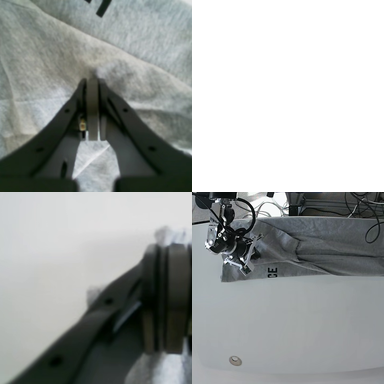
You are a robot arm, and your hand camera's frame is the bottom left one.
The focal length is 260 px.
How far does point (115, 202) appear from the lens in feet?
0.452

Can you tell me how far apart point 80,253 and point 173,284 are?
0.070 metres

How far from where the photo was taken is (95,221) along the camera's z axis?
0.467 feet

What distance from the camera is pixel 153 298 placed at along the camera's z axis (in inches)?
3.49

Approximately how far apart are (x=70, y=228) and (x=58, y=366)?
0.314ft

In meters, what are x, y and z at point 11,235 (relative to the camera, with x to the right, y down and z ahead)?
(-0.044, -0.029, 0.158)

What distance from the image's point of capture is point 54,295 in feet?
0.500

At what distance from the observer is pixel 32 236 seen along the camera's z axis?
15.4 centimetres

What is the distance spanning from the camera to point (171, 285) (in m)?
0.088

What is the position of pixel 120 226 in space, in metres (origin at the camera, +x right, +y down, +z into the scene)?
(0.014, -0.033, 0.138)

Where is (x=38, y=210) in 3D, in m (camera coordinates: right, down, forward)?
(-0.029, -0.043, 0.152)

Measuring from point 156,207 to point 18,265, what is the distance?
0.270 ft

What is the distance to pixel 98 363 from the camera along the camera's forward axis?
7.3 cm

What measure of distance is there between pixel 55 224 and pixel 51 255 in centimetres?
1.7

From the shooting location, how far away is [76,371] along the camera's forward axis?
0.064 metres

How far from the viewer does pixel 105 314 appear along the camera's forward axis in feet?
0.267

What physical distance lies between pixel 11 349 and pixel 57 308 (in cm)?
3.5
